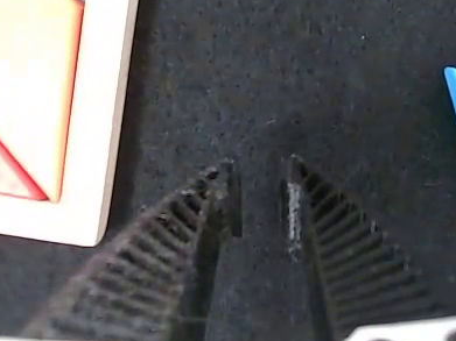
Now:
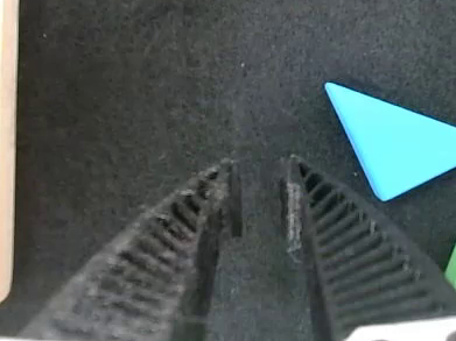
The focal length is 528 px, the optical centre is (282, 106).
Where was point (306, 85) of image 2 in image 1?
[424, 66]
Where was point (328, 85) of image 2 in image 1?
[447, 69]
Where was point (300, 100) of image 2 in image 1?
[416, 81]
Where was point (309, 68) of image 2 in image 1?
[430, 49]
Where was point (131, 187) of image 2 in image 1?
[235, 147]
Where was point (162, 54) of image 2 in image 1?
[284, 16]
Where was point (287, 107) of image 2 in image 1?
[401, 87]
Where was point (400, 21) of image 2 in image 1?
out of view
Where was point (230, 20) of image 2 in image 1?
out of view
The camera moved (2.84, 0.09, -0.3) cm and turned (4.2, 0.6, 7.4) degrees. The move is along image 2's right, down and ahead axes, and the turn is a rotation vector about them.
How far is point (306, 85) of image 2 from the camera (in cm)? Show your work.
Match in image 1: (424, 66)
Lens distortion: small
Corrected for the turn = (424, 66) rotated by (-4.2, -0.6, -7.4) degrees = (414, 87)
Parallax in x = 414 - 306 = 108 px
Pixels from centre = 414 - 282 = 132 px
Depth = (focal length * move right - pixels from centre * move ahead) / parallax = (528 * 2.84 - 132 * (-0.3)) / 108 = (1499.52 - (-39.6)) / 108 = 1539.12 / 108 = 14.3 cm
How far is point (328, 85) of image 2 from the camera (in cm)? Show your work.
Match in image 1: (447, 69)
Lens distortion: small
Corrected for the turn = (447, 69) rotated by (-4.2, -0.6, -7.4) degrees = (437, 87)
Parallax in x = 437 - 328 = 109 px
Pixels from centre = 437 - 282 = 155 px
Depth = (focal length * move right - pixels from centre * move ahead) / parallax = (528 * 2.84 - 155 * (-0.3)) / 109 = (1499.52 - (-46.5)) / 109 = 1546.02 / 109 = 14.2 cm
